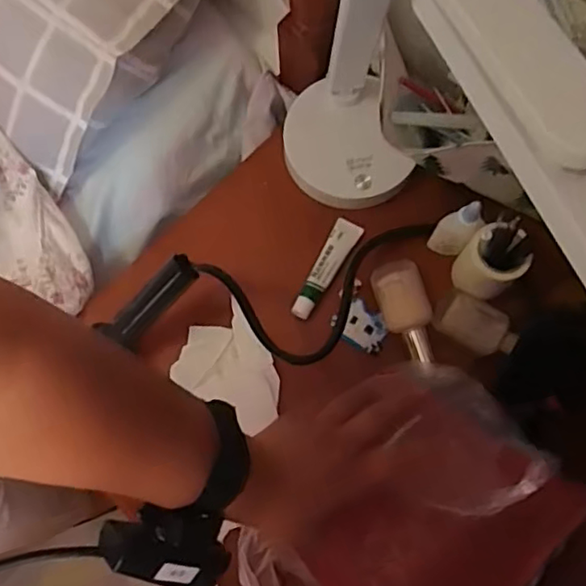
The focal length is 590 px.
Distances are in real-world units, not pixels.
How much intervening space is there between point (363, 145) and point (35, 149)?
1.127 ft

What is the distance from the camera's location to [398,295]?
1.844 feet

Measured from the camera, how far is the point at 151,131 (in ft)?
2.17

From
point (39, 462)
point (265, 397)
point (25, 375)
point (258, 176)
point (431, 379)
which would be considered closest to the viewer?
point (25, 375)

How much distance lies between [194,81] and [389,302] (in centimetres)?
33.5

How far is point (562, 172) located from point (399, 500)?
28.6 cm

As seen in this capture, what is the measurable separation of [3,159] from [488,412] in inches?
21.19

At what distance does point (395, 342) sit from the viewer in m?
0.58

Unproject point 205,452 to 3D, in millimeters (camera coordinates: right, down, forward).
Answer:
(-47, 86, 316)

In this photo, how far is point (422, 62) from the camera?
0.66m

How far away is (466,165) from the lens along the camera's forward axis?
1.816 feet

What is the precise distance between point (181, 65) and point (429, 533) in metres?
0.53

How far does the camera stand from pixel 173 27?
61.6 centimetres

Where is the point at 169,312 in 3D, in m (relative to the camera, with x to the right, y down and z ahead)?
(-0.124, 0.020, 0.586)

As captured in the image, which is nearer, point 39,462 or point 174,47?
point 39,462

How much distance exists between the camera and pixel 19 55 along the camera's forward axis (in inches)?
23.35

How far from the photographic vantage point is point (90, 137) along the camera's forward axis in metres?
0.63

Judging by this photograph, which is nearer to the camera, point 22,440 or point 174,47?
point 22,440

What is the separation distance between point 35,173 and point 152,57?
17.5 cm

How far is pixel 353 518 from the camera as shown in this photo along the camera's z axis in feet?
1.46

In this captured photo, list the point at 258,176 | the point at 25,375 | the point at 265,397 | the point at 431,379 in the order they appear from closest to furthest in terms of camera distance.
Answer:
1. the point at 25,375
2. the point at 431,379
3. the point at 265,397
4. the point at 258,176

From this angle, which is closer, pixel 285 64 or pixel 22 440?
pixel 22 440

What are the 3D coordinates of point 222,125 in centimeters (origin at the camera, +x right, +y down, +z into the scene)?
(-8.2, -19.4, 68.1)
